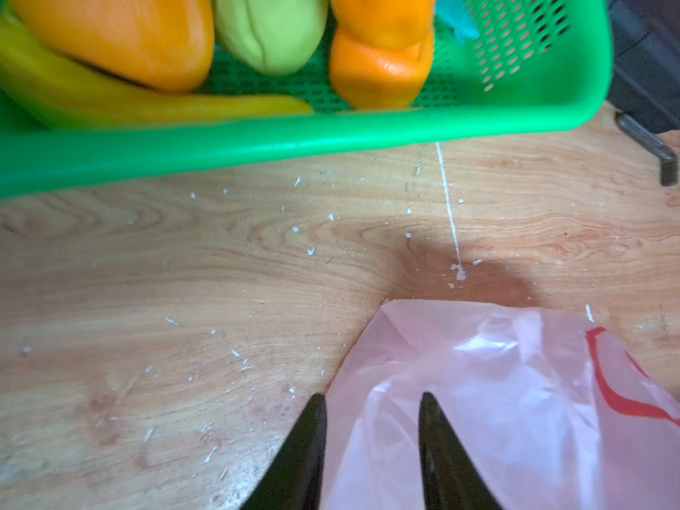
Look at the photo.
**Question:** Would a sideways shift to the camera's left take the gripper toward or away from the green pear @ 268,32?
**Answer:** toward

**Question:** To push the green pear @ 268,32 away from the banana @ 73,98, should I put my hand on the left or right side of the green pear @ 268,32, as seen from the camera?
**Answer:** left

